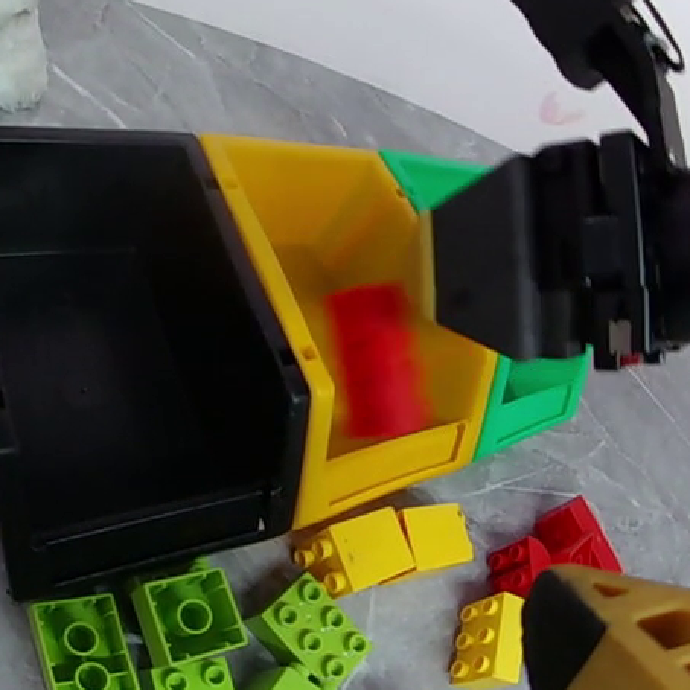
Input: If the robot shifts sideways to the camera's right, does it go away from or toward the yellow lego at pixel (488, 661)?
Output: toward
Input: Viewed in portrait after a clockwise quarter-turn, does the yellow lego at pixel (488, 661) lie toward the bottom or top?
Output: bottom
